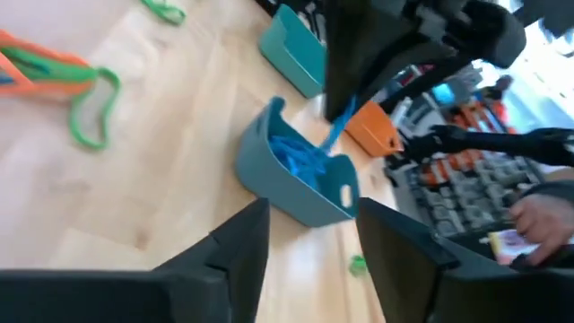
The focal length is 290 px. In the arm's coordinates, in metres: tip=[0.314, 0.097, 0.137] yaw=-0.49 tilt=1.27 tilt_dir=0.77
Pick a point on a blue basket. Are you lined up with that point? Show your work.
Blue basket: at (296, 65)
Going straight down, the gripper lands at: (147, 310)
Offset right in the image ≈ 0.089 m
Offset up in the image ≈ 0.388 m
Image right, in the arm's axes = (cos(yaw), sin(yaw)) = (cos(-0.49), sin(-0.49)) = (0.882, -0.471)
Image up, in the arm's axes = (-sin(yaw), cos(yaw)) = (0.471, 0.882)
Move = offset right × image right + offset up × image up = 0.089 × (0.882, -0.471) + 0.388 × (0.471, 0.882) = (0.261, 0.300) m
New position = tip + move = (0.314, 0.097) + (0.261, 0.300) = (0.575, 0.397) m
Length of the move = √(0.261² + 0.300²) = 0.398 m
Lined up (within 0.02 m)? 0.398 ≥ 0.02, so no
